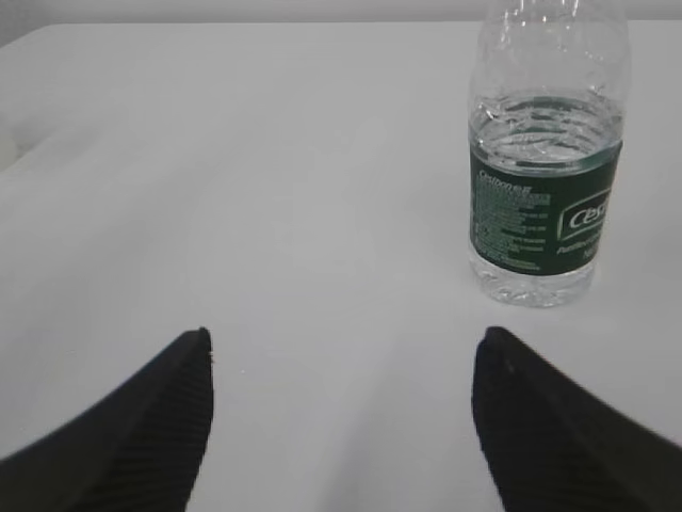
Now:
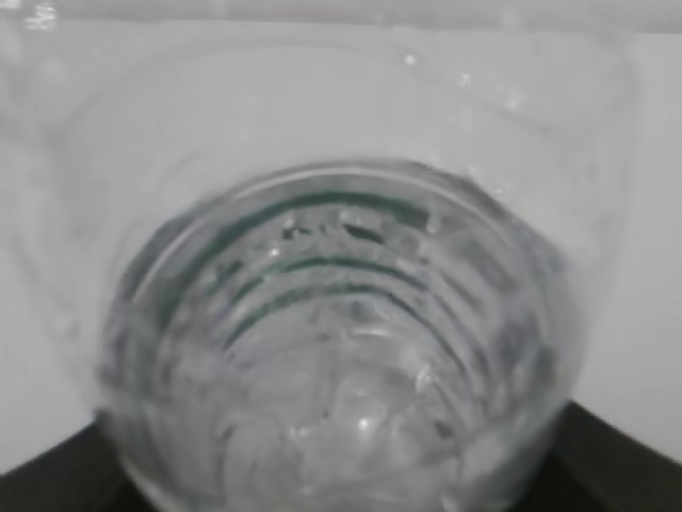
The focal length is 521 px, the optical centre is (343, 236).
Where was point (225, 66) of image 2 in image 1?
[382, 55]
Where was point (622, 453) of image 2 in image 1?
on the gripper
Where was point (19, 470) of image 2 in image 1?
on the gripper
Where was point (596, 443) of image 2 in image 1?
on the gripper
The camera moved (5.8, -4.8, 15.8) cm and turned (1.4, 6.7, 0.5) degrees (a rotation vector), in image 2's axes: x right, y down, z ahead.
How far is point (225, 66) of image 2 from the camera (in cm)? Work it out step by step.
Same point in image 1: (382, 55)
Lens distortion: small
Without the rotation = (382, 55) rotated by (-1.4, -6.7, -0.5) degrees = (319, 69)
Parallax in x = 319 - 225 = 94 px
Pixels from centre = 319 - 343 = -24 px
Depth = (focal length * move right - pixels from centre * move ahead) / parallax = (521 * 5.8 - (-24) * 15.8) / 94 = (3021.8 - (-379.2)) / 94 = 3401 / 94 = 36.2 cm
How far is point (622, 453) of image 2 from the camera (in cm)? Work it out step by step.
Same point in image 1: it moves with the camera, so can't triangulate
Estimated depth ~ 7.0 cm
